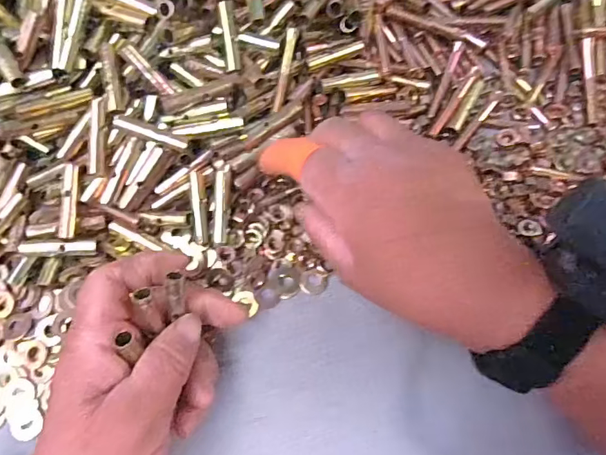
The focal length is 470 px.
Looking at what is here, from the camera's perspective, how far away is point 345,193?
0.226m

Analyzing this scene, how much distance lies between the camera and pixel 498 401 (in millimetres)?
267

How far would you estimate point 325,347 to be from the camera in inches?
10.83

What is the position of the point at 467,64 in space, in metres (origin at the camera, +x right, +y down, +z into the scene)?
(0.116, -0.116, 0.337)

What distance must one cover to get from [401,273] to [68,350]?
15.5cm

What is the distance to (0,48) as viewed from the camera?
9.59 inches

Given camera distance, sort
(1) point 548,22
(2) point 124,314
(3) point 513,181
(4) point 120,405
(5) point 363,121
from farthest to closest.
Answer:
(1) point 548,22 → (3) point 513,181 → (5) point 363,121 → (2) point 124,314 → (4) point 120,405

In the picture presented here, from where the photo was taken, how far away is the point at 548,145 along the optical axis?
31.6 cm

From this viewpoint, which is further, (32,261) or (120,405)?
(32,261)

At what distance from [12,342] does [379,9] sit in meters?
0.307

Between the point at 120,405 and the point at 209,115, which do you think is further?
the point at 209,115

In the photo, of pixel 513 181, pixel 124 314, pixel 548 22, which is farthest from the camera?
pixel 548 22

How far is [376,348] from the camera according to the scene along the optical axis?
0.275 metres

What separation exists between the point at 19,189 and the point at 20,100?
0.176 feet

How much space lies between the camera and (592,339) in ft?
0.701

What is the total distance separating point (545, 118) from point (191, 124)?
233mm

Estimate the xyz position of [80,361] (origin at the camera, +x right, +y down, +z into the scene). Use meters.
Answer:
(-0.097, 0.058, 0.201)

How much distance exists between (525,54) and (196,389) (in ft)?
0.987

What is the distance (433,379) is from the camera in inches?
10.73

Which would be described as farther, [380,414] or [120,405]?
[380,414]

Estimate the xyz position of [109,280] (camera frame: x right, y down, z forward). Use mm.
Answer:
(-94, 25, 224)

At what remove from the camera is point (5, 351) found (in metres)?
0.263

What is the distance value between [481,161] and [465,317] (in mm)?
130
